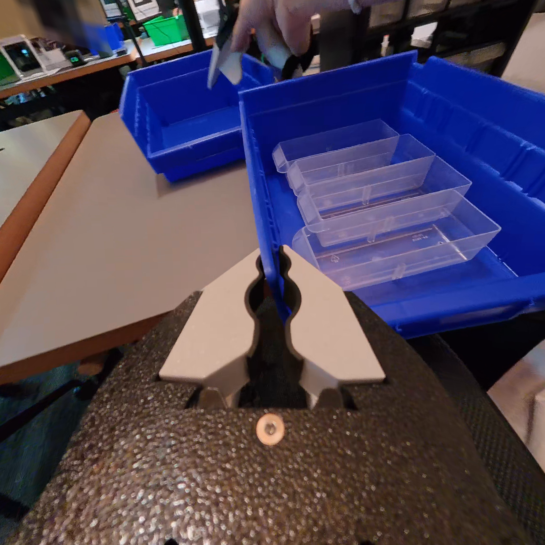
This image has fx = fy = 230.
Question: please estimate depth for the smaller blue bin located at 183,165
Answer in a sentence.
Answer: The smaller blue bin located at 183,165 has a depth from the camera of 34.9 cm.

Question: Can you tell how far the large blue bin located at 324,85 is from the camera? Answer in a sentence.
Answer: The camera's distance to the large blue bin located at 324,85 comes out to 27.5 cm.

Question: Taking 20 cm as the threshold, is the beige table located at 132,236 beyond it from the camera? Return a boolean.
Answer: true

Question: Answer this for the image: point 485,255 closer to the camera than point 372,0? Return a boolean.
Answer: true

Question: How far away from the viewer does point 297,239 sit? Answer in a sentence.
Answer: Relative to the camera, point 297,239 sits at a depth of 23.1 cm.

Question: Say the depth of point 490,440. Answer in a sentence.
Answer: The distance from the camera to point 490,440 is 15.7 cm.

